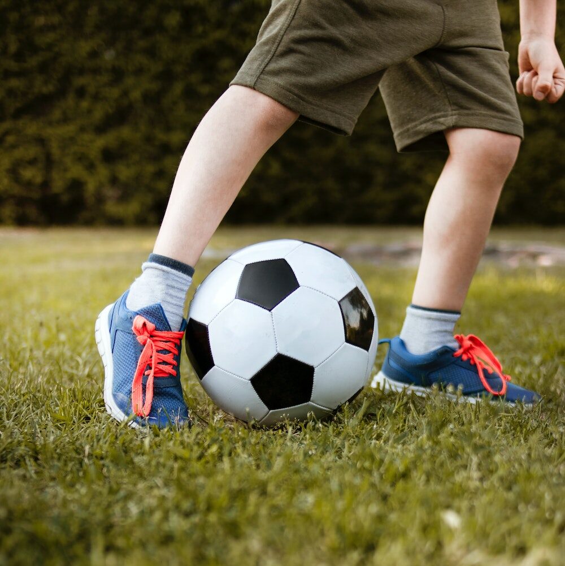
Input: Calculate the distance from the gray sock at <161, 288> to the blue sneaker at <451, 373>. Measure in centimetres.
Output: 38.7
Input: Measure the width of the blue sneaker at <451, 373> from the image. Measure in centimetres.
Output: 7.5
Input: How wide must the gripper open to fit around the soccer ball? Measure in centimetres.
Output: 21.0
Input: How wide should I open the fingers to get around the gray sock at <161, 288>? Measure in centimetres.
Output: 6.2
